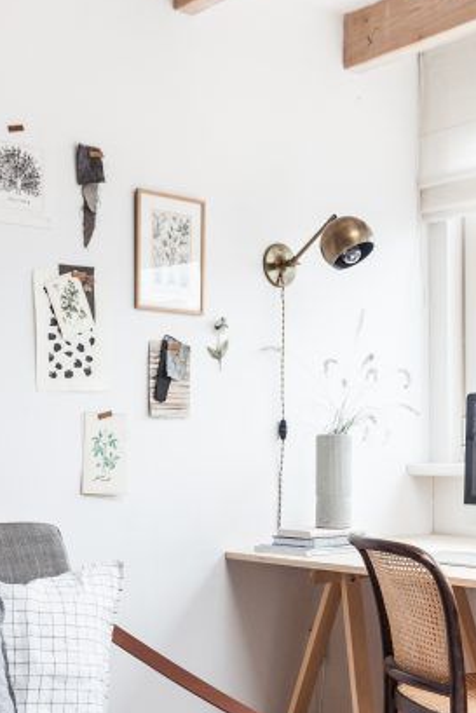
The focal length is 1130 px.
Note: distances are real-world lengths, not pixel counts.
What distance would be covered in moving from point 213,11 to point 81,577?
175 centimetres

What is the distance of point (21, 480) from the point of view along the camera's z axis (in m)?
2.85

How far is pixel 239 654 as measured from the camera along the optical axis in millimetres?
3315

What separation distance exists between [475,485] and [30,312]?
55.1 inches

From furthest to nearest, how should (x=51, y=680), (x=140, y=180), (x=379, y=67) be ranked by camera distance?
1. (x=379, y=67)
2. (x=140, y=180)
3. (x=51, y=680)

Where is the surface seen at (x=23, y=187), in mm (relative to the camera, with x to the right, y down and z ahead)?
(-537, -418, 2912)

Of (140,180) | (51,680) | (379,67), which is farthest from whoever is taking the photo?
(379,67)

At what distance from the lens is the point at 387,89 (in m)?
3.87

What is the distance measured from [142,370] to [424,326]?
4.01ft

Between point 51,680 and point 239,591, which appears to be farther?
point 239,591

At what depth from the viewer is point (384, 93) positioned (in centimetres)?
385

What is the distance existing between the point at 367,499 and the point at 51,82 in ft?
5.29

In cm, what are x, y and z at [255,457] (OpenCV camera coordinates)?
(5, 31, 340)

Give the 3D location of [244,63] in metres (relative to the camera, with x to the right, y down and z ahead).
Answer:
(0.02, -0.85, 3.47)

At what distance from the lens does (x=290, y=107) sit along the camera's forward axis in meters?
3.57

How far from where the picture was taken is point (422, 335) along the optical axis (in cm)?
392

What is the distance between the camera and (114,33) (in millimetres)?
3151

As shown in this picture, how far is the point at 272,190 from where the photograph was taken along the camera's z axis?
3508 mm

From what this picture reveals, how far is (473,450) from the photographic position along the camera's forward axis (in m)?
3.36

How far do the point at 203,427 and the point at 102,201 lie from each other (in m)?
0.69

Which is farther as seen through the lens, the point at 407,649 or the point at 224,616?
the point at 224,616

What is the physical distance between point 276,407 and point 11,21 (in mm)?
1302
